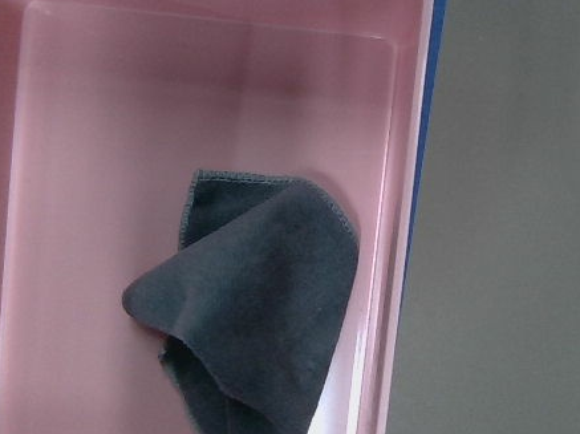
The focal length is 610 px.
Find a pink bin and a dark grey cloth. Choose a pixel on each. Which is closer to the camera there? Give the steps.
Pink bin: pixel (118, 63), depth ≈ 36.3 cm
Dark grey cloth: pixel (247, 304), depth ≈ 32.4 cm
Comparison: 32.4 < 36.3
Answer: dark grey cloth
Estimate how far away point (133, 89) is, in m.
0.364
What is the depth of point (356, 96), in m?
0.365
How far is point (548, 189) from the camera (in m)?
0.369
